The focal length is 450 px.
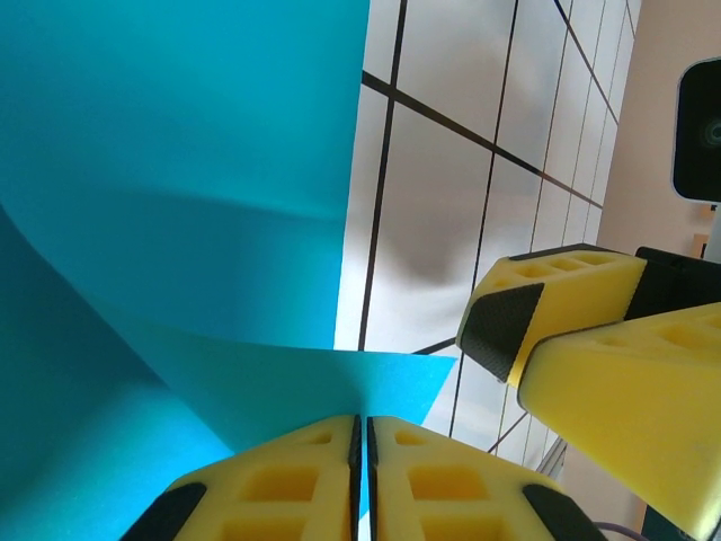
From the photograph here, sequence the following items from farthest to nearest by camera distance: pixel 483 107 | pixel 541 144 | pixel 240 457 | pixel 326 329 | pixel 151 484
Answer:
pixel 541 144 > pixel 483 107 > pixel 326 329 > pixel 151 484 > pixel 240 457

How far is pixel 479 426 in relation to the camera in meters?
0.292

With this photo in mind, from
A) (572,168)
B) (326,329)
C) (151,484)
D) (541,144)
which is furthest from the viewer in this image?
(572,168)

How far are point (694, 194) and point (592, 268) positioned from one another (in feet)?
0.176

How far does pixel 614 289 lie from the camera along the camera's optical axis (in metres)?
0.131

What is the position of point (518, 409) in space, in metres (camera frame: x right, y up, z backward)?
(0.135, -0.115, -0.375)

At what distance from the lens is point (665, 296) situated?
14.2 centimetres

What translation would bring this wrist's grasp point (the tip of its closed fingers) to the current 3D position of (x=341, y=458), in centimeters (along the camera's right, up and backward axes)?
(-0.4, 0.4, 2.2)

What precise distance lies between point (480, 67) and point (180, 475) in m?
0.195

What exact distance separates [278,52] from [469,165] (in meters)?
0.123

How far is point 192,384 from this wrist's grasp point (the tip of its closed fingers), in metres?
0.039

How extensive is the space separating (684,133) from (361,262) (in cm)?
11.8

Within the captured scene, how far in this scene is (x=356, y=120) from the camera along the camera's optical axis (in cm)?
13.6

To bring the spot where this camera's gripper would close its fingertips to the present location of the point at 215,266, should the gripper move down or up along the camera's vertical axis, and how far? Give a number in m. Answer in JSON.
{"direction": "up", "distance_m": 0.036}

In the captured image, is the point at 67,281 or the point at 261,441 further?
the point at 261,441

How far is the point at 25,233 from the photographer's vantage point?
0.073 metres

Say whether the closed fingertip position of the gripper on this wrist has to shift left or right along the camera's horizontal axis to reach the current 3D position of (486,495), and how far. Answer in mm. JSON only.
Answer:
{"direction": "right", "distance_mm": 17}

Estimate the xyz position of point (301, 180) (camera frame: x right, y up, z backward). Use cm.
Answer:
(-1.6, 2.5, -12.2)

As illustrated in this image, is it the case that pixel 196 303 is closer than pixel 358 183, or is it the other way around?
pixel 196 303

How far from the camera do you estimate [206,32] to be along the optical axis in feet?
0.302

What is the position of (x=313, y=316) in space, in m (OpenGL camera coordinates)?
(-0.014, -0.013, -0.136)

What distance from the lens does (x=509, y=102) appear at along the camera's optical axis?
23.6cm

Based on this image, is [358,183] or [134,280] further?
[358,183]

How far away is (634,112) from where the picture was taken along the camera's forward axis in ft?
1.886

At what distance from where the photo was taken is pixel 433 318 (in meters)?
0.206

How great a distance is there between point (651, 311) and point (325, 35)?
130 mm
